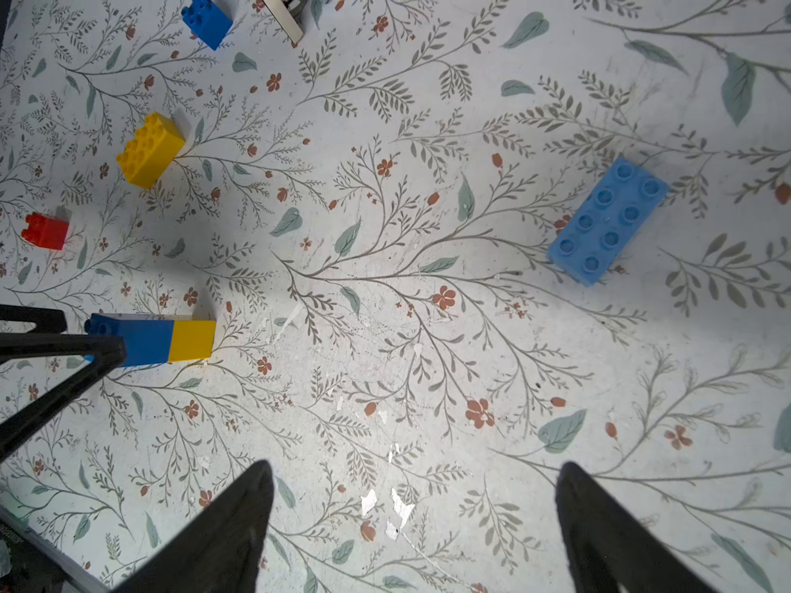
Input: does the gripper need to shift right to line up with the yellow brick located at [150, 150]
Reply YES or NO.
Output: NO
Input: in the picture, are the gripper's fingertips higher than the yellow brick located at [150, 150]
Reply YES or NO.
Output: NO.
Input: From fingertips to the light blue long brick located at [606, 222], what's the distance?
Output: Roughly 16.8 centimetres.
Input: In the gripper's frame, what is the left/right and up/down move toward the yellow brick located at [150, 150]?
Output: Aligning the claw with the yellow brick located at [150, 150] in gripper coordinates takes 25.8 centimetres left and 5.8 centimetres up.
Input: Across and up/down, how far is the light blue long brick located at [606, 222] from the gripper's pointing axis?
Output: The gripper should go 10.7 centimetres right and 3.6 centimetres up.
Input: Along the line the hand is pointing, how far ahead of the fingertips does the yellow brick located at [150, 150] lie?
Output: 27.5 centimetres more.
